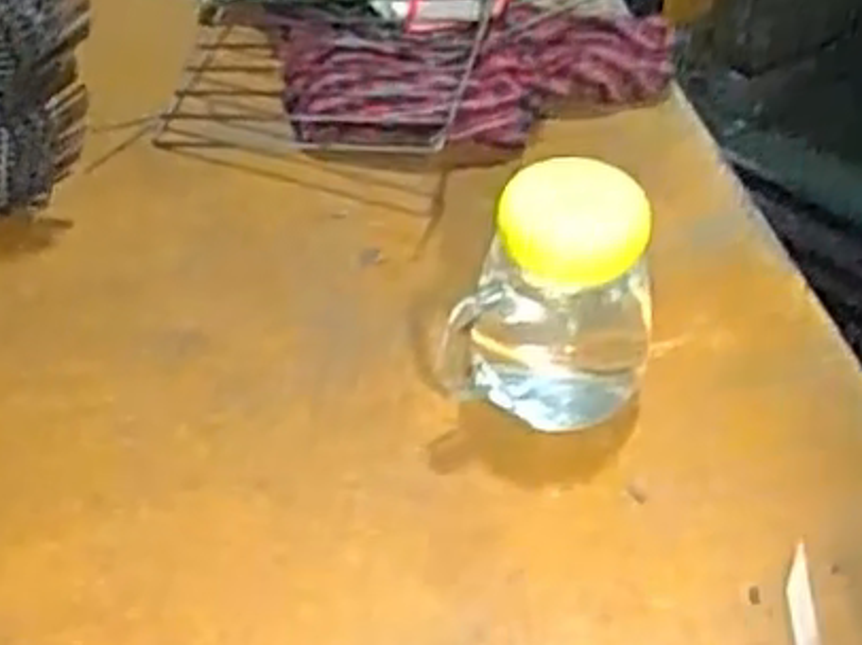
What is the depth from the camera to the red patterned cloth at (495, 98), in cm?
80.1
